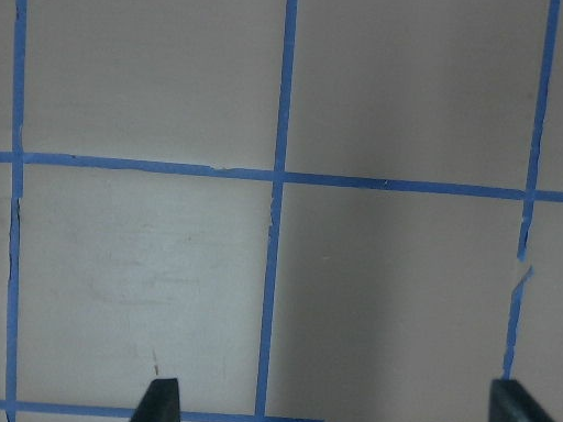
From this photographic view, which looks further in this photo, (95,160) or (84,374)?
(84,374)

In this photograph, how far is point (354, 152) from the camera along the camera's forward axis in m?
0.478

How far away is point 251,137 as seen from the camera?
1.560 ft

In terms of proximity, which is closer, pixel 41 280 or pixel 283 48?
pixel 283 48

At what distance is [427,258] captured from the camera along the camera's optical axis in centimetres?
49.5

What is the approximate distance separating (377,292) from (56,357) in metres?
0.318

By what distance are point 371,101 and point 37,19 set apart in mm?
305

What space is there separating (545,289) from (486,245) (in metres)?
0.077

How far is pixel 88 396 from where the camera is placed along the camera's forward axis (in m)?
0.512

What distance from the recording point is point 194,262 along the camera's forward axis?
19.42 inches

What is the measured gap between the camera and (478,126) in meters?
0.474

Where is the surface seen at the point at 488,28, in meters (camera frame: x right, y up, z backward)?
(0.188, 0.166, -0.459)

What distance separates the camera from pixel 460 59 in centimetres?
46.4

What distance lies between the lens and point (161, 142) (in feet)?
1.561

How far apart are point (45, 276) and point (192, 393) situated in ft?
0.595

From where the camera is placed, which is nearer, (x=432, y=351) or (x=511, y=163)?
(x=511, y=163)

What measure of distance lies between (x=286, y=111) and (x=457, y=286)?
23.7 cm

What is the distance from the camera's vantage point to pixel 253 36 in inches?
18.12

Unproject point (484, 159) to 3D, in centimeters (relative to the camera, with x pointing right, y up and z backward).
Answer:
(19.1, 4.8, -47.9)

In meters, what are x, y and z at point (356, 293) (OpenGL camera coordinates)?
(0.073, -0.081, -0.500)

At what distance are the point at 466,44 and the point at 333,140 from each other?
0.148 meters
